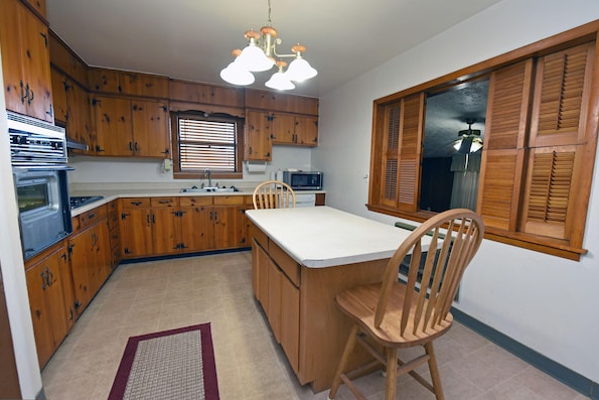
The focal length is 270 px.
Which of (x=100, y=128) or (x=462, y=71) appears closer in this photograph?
(x=462, y=71)

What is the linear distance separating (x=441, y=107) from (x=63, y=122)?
13.2 feet

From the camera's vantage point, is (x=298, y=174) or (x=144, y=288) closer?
(x=144, y=288)

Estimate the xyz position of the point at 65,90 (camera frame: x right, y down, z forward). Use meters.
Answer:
(-2.30, -1.08, 2.74)

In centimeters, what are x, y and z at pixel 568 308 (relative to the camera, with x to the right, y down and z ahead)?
(159, 65, 151)

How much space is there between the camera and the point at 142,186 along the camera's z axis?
153 inches

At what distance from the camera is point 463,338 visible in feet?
6.35

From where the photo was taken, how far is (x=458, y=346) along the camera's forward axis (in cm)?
184

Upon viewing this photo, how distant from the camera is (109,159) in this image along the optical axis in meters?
3.69

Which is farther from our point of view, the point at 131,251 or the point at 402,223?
the point at 131,251

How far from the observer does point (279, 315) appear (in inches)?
66.4

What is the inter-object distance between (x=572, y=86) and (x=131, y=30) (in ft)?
10.9

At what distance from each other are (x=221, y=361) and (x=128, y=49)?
3049 mm

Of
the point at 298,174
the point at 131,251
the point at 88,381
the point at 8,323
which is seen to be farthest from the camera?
the point at 298,174

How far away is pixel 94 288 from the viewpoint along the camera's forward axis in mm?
2432

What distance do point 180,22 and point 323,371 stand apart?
2.76 metres

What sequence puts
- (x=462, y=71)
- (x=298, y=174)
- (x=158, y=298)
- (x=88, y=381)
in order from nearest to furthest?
(x=88, y=381)
(x=462, y=71)
(x=158, y=298)
(x=298, y=174)

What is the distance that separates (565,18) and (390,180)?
71.3 inches

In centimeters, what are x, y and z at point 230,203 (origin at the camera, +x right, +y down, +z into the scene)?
(-96, 5, 376)

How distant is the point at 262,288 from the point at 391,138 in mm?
2163

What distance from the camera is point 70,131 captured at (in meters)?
2.85

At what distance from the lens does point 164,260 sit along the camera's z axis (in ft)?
11.6

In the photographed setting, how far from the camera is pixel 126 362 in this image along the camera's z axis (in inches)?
66.1
